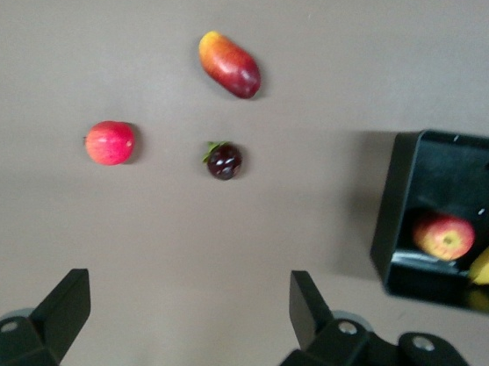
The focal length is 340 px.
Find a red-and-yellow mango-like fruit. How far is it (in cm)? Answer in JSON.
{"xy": [224, 61], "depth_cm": 51.5}
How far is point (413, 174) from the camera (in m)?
0.55
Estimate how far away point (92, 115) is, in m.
0.62
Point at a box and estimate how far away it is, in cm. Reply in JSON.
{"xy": [439, 168], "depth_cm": 54.2}
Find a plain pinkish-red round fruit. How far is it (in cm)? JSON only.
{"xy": [109, 141], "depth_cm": 55.2}
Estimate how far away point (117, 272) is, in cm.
65.8
